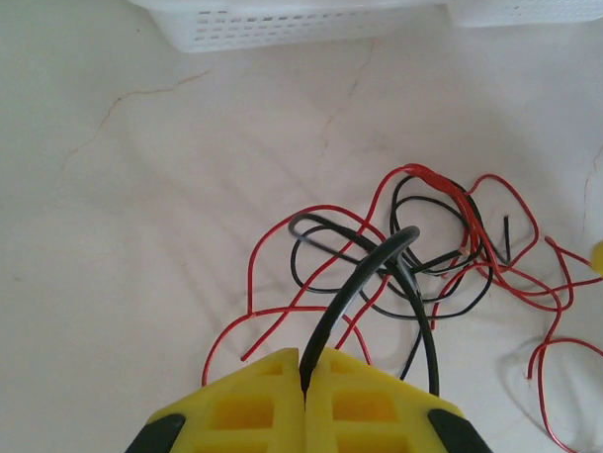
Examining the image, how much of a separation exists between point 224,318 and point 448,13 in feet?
1.125

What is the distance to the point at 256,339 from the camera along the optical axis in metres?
0.274

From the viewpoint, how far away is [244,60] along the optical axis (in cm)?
30.7

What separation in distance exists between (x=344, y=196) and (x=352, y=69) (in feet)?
0.369

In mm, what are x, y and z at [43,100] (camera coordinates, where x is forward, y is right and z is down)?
(263, -177, -86)

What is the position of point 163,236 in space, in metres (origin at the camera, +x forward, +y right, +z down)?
(0.269, -0.096, 0.007)

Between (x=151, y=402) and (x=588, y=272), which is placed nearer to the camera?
(x=151, y=402)

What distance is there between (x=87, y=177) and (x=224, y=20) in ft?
0.454

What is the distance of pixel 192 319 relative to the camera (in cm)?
26.5

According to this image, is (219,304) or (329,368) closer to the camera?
(329,368)

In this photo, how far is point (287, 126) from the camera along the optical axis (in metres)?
0.307

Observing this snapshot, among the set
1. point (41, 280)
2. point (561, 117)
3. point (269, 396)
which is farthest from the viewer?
point (561, 117)

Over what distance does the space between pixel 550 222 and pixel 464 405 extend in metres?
0.186

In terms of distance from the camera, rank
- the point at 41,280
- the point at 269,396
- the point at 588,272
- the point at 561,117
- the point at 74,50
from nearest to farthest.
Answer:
the point at 269,396 < the point at 41,280 < the point at 74,50 < the point at 588,272 < the point at 561,117

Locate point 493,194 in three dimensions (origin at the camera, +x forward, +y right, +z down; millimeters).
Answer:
(349, 173, -29)

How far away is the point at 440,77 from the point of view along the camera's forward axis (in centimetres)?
35.5

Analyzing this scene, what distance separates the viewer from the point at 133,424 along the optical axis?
24.5cm

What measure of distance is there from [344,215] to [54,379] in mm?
224

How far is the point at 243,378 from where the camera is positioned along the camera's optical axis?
3.02 inches

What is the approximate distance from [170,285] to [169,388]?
67 millimetres

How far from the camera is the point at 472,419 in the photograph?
30.6 centimetres

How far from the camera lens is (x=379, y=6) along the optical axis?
0.227 metres

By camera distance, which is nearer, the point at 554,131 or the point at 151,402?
the point at 151,402
